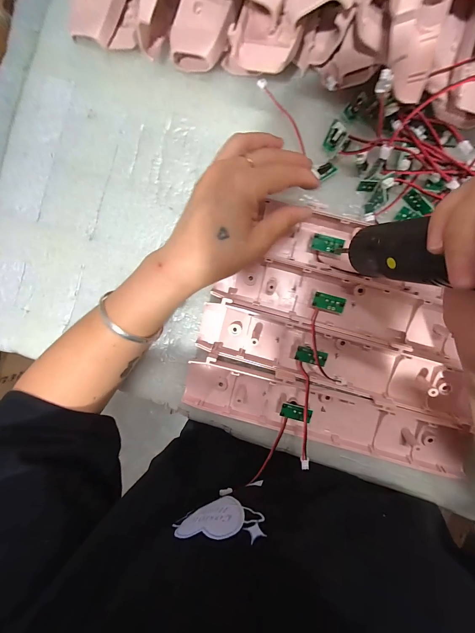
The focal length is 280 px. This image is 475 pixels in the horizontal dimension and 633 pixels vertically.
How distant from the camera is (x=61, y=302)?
1.003 ft

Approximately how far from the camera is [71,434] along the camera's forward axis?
217mm

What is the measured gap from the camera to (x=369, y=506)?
31.0cm

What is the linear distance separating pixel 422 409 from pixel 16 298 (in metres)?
0.432

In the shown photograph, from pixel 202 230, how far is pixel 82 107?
24.3 cm

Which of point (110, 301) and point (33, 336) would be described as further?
point (33, 336)

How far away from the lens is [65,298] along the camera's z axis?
305mm

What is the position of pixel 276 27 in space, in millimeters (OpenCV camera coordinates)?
(33, -241, 235)

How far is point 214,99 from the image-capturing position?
0.286m

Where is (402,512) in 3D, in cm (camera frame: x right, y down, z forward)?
(17.1, 20.3, 29.0)

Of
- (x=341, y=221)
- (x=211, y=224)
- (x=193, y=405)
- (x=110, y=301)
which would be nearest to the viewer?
(x=211, y=224)

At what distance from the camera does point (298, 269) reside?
0.873 ft

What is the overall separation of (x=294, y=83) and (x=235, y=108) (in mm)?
63

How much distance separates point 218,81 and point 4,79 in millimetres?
237

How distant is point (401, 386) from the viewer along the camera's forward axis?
27.7 centimetres

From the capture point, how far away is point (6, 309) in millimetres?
305

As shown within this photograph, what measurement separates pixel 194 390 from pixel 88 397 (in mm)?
97

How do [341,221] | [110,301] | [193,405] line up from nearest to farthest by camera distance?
[110,301], [341,221], [193,405]

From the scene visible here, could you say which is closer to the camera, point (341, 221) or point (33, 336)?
point (341, 221)

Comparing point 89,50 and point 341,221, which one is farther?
point 89,50

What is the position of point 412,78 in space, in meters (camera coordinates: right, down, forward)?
(0.125, -0.170, 0.200)

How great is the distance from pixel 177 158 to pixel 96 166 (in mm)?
88

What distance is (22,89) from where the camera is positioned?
12.08 inches
